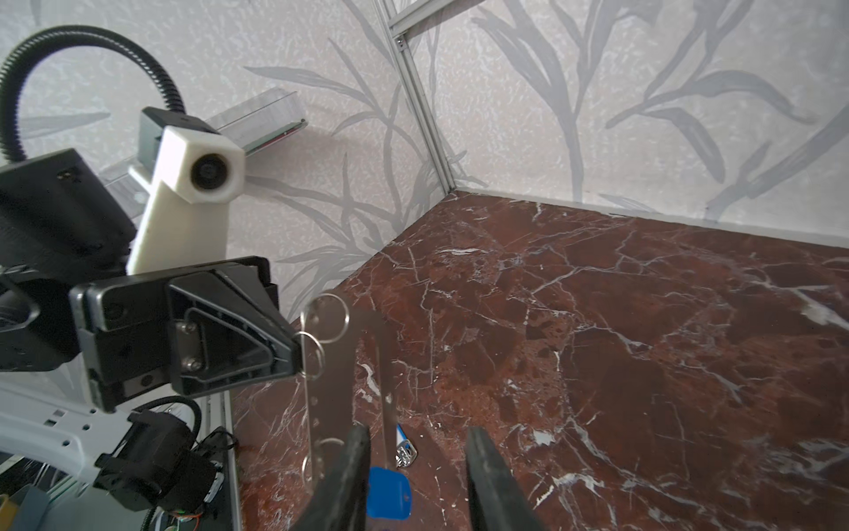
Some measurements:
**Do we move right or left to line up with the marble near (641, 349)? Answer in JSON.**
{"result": "right"}

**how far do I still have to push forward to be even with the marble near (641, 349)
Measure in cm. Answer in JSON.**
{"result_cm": 20.0}

